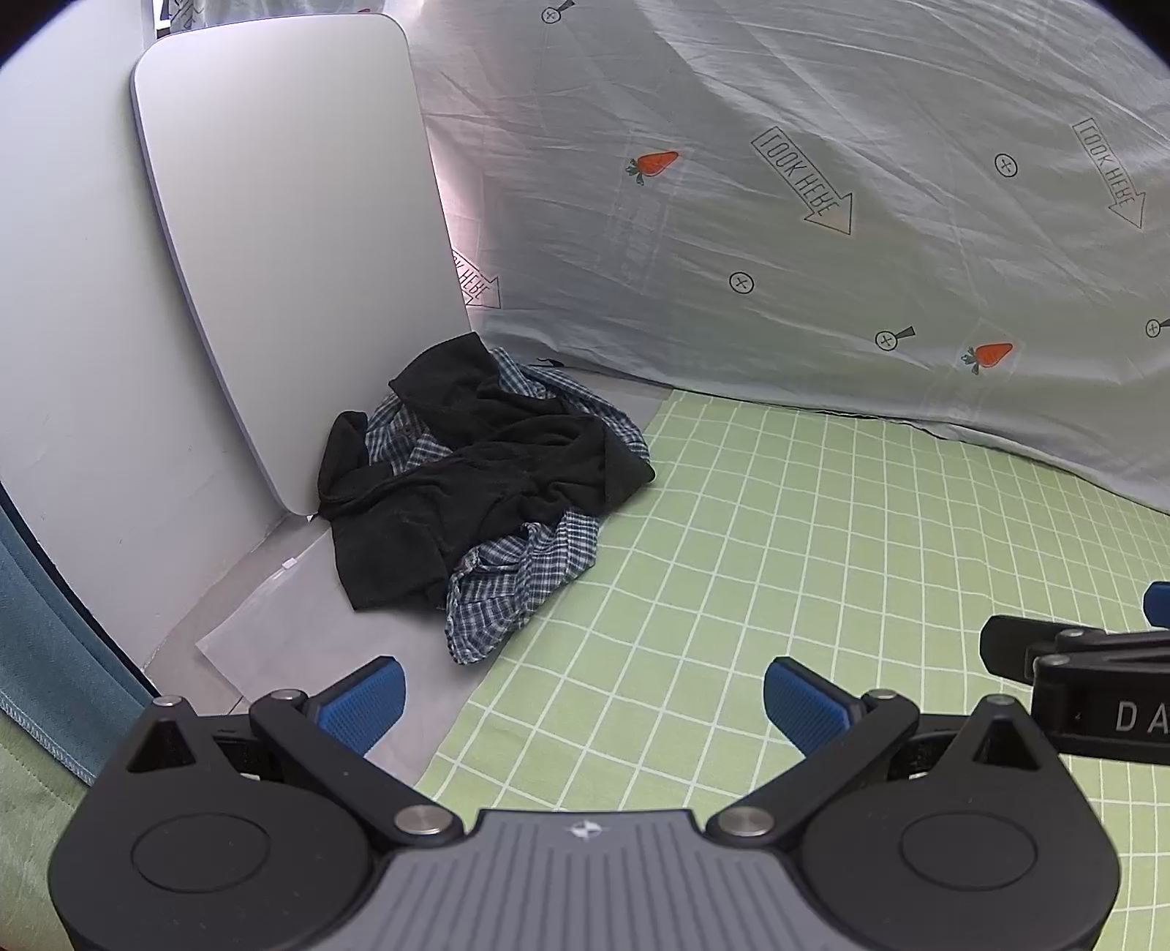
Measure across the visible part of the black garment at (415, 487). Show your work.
True size ≈ 29.3 cm
Edges: (333, 533), (565, 405)
Size in the image = √((565 − 333)² + (533 − 405)²) = 265 px
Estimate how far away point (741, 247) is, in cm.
56.1
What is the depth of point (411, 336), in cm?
65.0
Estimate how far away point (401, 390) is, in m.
0.567
